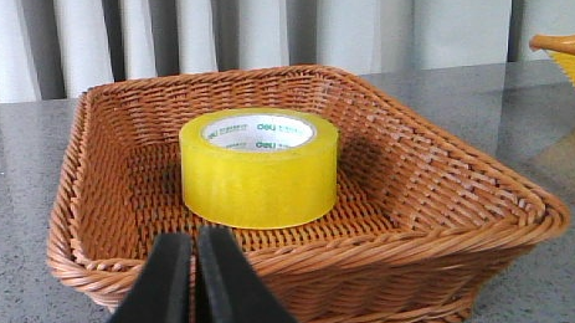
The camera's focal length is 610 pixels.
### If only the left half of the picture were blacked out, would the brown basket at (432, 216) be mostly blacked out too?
no

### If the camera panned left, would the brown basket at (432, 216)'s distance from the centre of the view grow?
yes

